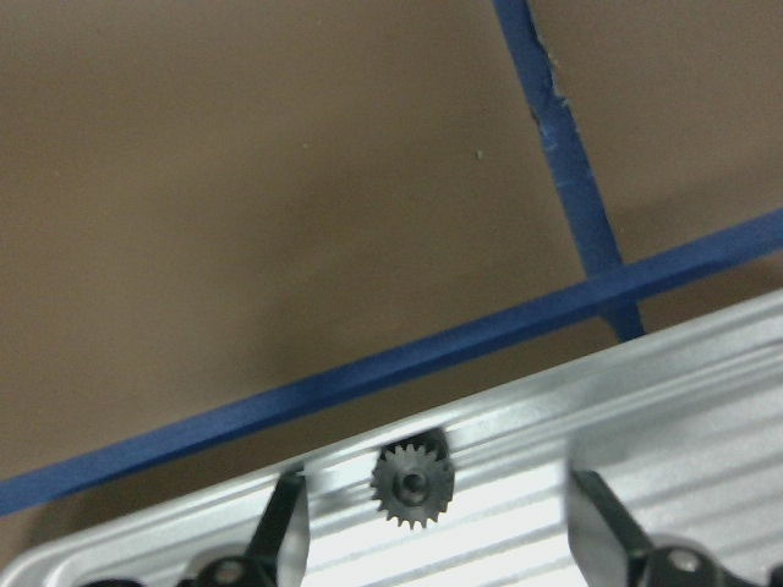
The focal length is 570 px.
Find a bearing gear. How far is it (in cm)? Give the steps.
Position in the image: (411, 482)
Opposite edges: (375, 469), (447, 502)
Span in the image = sqrt((447 - 375)^2 + (502 - 469)^2) = 79 px
Actual span: about 2.1 cm
Distance = focal length * actual span / span in the image = 570 * 2.1 / 79 = 15.2 cm
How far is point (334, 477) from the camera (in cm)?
15.7
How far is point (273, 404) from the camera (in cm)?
16.1
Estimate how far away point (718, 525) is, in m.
0.152
